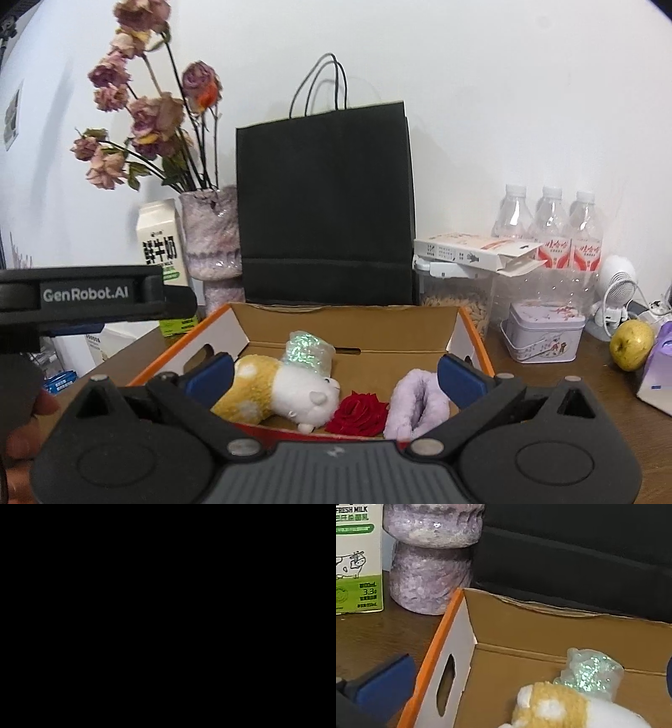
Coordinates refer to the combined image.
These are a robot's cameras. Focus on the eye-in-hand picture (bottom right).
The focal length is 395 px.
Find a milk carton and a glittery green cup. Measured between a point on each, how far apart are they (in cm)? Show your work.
Milk carton: pixel (353, 514), depth ≈ 39.1 cm
Glittery green cup: pixel (594, 674), depth ≈ 33.3 cm
Gap in the image plane ≈ 29.3 cm
Depth gap = 39.1 - 33.3 = 5.8 cm
Straight-line distance = sqrt(gap in the image plane^2 + depth gap^2) = sqrt(29.3^2 + 5.8^2) = 29.9 cm
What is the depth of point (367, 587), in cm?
43.3
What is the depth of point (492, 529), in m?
0.42
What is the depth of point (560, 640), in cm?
42.4
